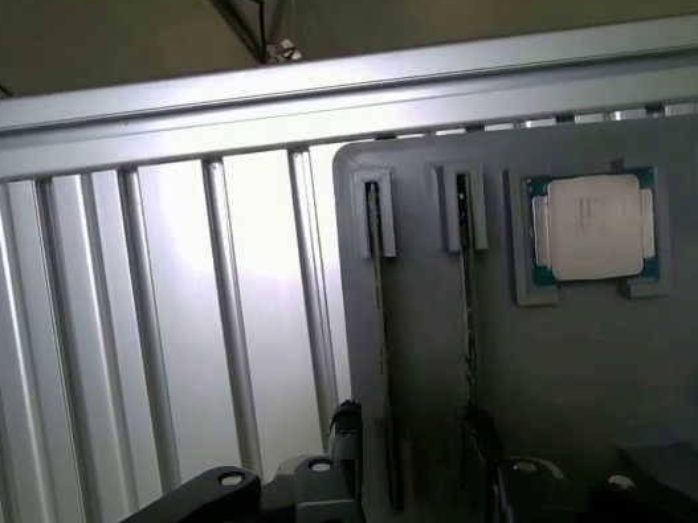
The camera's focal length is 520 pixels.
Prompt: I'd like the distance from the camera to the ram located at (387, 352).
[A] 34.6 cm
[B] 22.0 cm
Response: B

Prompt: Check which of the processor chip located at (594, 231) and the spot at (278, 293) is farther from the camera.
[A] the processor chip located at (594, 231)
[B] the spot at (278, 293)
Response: B

